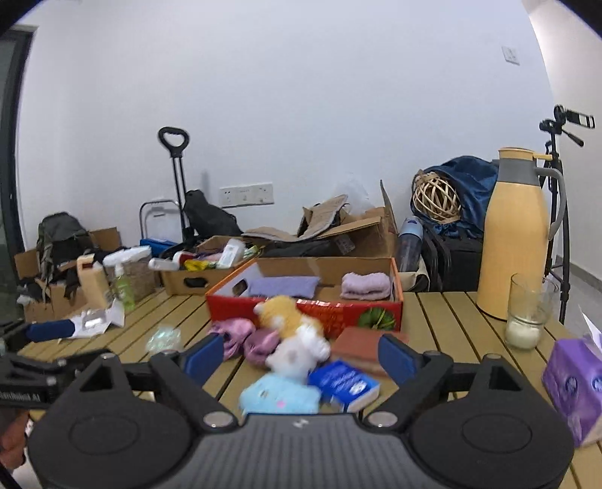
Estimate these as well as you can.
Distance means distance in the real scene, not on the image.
1. Please estimate how far pixel <310, 305> lies from pixel <282, 239>. No need to be exact.
Roughly 0.36 meters in a straight line.
2. Compare pixel <432, 480> with pixel <85, 389>: which one is closer to the camera?
Pixel <432, 480>, by the look of it.
3. Give the 3D distance separating pixel <419, 239> and pixel <520, 271>. No need to be exact.
Just about 0.35 meters.
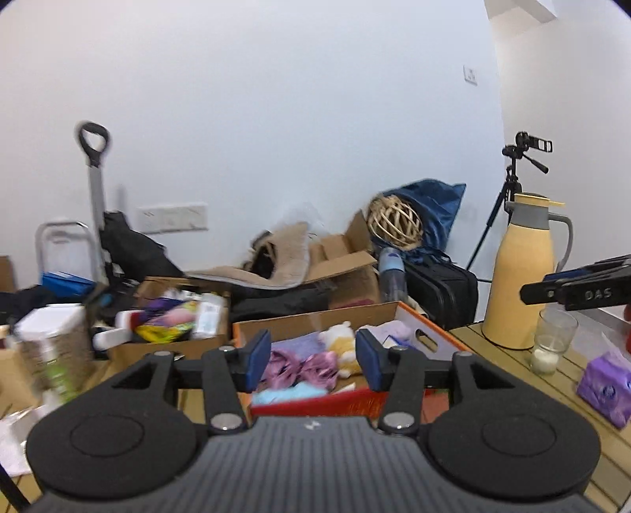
4. Please estimate how far pixel <89, 314> lies from pixel <330, 145>. No need to be exact.
Roughly 0.93 meters in a straight line.
5. Compare pixel <103, 218> with pixel <531, 274>: which one is closer to the camera?
Pixel <531, 274>, by the look of it.
6. Give the 3D distance separating pixel <546, 339> and pixel <103, 218>. No need to be exact.
Just about 1.10 meters.
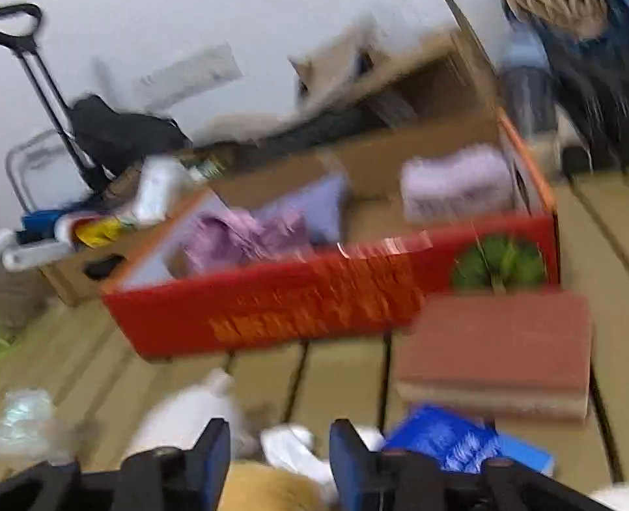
7. Please estimate how far pixel <58, 57> lies from pixel <551, 166>. No need to be exact.
Roughly 1.12 meters in a straight line.
8. Compare pixel <55, 57> with pixel <82, 250>: which one is closer to the camera?
Pixel <82, 250>, by the look of it.
9. Give the 3D distance separating pixel <433, 420> and pixel <234, 279>. No need to be exact.
Just about 0.16 meters.
